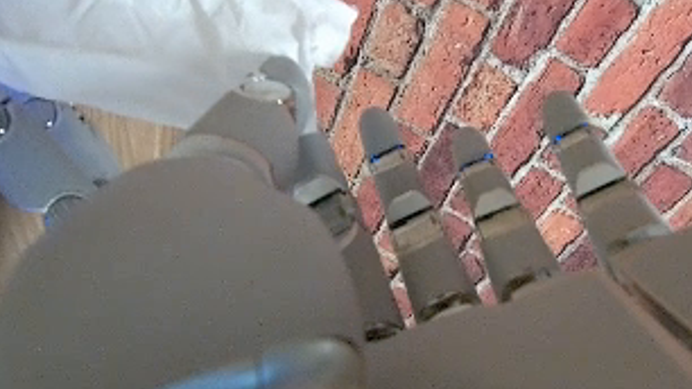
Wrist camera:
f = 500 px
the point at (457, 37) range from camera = 61.9 cm.
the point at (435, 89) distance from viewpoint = 67.1 cm.
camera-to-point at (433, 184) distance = 77.0 cm.
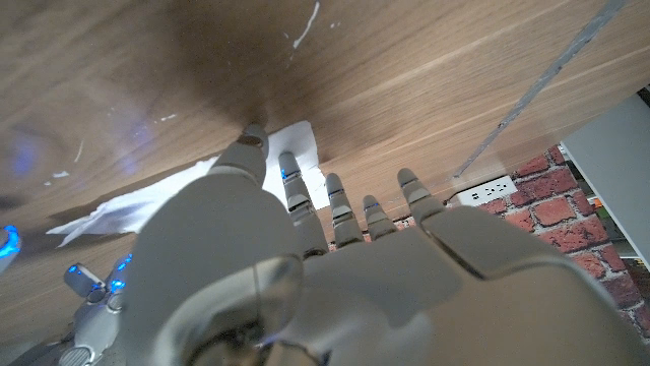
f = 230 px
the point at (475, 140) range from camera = 29.5 cm.
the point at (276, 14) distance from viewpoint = 9.2 cm.
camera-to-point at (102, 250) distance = 24.6 cm.
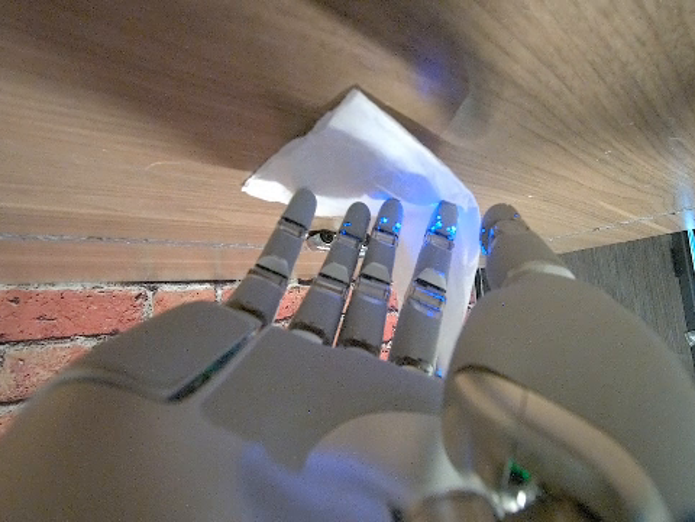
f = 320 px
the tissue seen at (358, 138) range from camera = 13.2 cm.
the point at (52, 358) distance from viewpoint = 47.1 cm.
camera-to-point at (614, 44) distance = 9.8 cm.
